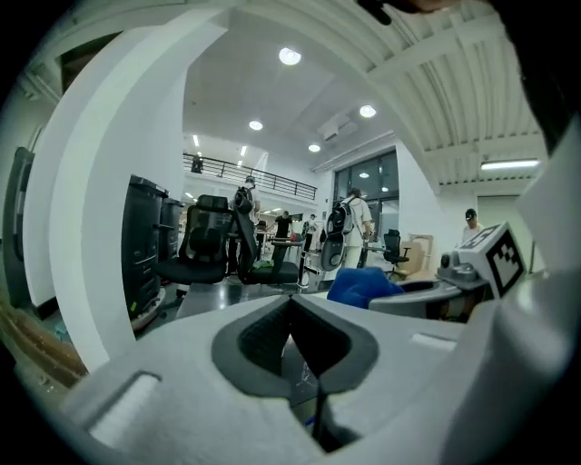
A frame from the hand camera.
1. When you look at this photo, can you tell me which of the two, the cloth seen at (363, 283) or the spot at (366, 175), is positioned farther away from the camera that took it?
The spot at (366, 175).
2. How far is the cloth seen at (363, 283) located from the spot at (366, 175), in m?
6.93 m.
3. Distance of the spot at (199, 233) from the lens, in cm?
122 cm.
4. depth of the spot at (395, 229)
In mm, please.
4359 mm.
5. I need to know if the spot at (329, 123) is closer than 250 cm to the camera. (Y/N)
N.
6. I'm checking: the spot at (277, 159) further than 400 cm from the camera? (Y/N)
Y.
